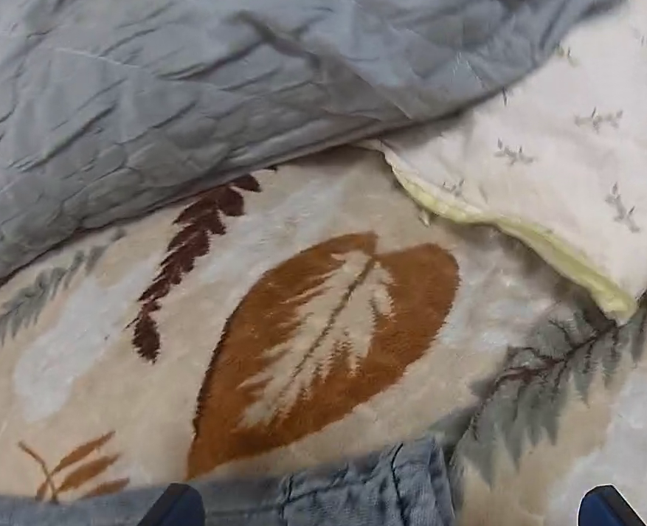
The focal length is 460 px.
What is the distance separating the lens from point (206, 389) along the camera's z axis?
0.221 metres

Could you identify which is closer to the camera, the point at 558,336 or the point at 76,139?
the point at 558,336

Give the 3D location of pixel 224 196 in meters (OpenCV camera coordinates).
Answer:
(-0.069, -0.048, 0.312)

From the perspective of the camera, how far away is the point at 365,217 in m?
0.276

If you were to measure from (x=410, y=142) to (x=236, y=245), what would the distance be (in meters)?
0.129

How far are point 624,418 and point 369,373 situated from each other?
12.1cm

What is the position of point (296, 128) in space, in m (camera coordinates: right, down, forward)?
(-0.018, -0.086, 0.280)

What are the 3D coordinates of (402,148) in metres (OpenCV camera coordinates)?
(0.050, -0.077, 0.293)

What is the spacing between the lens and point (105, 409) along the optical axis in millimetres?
229

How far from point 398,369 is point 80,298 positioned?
229mm

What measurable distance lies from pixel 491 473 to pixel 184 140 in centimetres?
25.0

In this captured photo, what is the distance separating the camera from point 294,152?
30.2 cm

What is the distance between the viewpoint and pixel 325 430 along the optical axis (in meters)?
0.194

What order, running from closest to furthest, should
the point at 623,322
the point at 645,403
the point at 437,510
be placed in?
the point at 437,510
the point at 645,403
the point at 623,322

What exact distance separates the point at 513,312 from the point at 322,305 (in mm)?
98

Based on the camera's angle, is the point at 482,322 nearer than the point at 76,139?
Yes

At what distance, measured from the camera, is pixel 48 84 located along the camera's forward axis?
25.8 centimetres

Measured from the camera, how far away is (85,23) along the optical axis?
0.851ft

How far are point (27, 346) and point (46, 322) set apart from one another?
2.3cm

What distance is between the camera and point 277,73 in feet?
0.804

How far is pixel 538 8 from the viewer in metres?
0.206

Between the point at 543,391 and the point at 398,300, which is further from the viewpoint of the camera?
the point at 398,300

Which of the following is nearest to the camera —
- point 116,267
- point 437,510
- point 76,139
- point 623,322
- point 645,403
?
point 437,510
